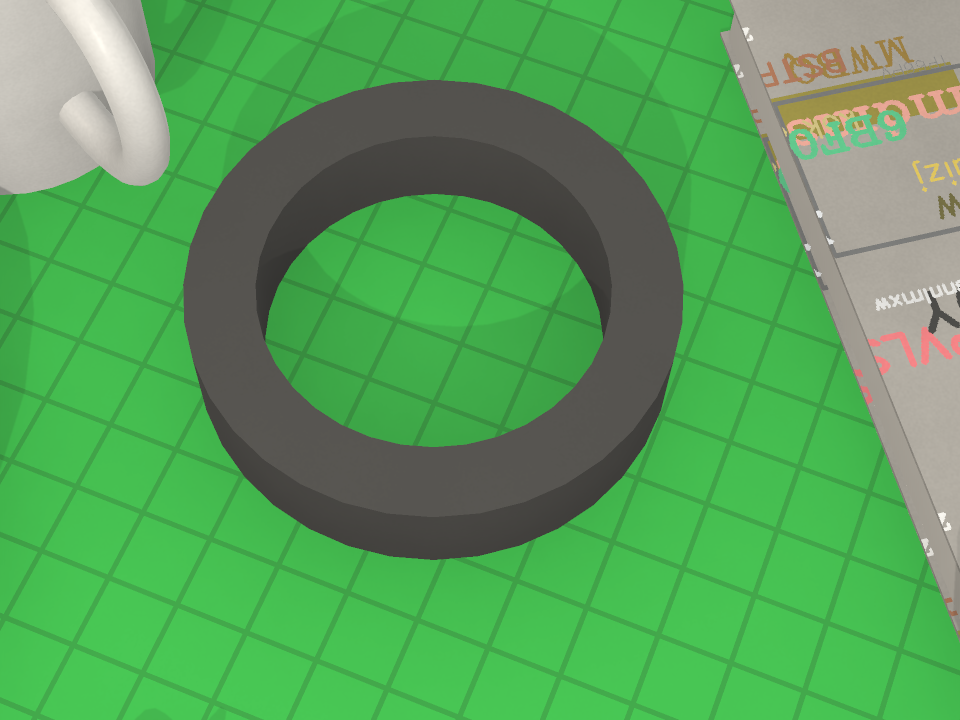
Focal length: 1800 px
| distance from camera to the roll of tape | 409 mm |
| the roll of tape width across | 105 mm |
